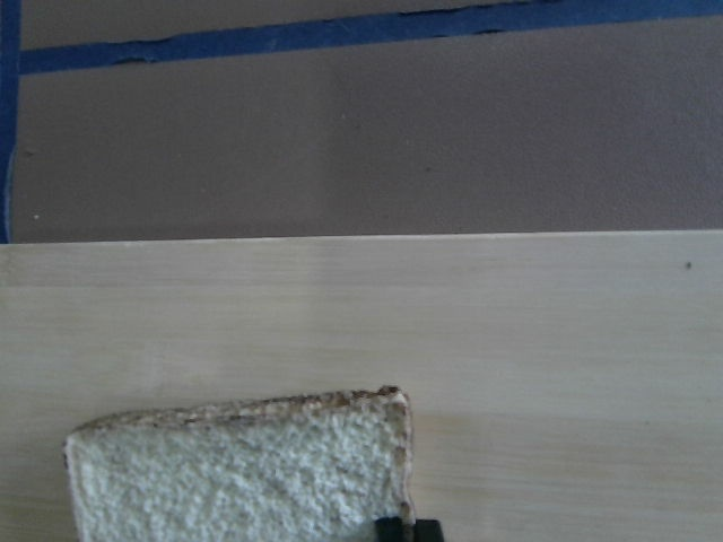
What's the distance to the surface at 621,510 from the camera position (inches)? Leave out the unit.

5.9

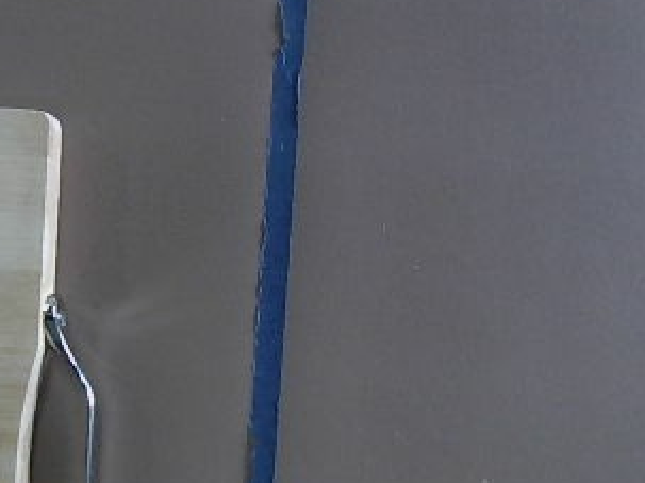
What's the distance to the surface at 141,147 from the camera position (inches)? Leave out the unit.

13.7

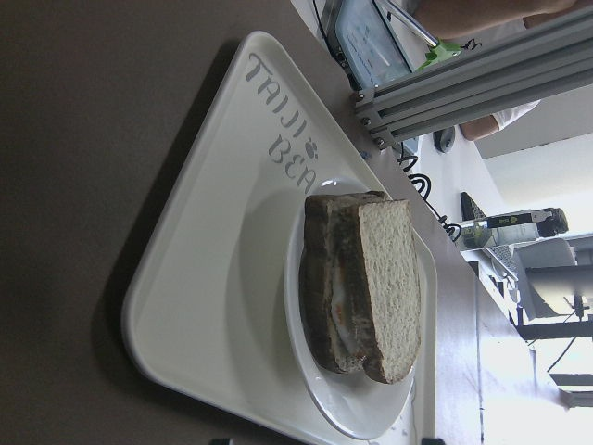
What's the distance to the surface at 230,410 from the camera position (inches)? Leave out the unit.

9.3

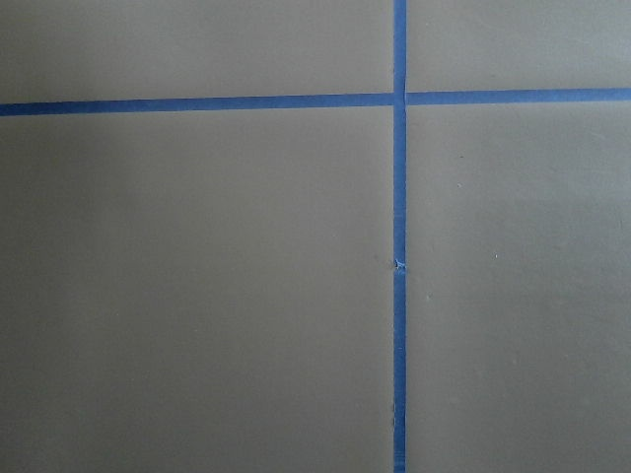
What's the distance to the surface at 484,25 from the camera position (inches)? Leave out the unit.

14.1

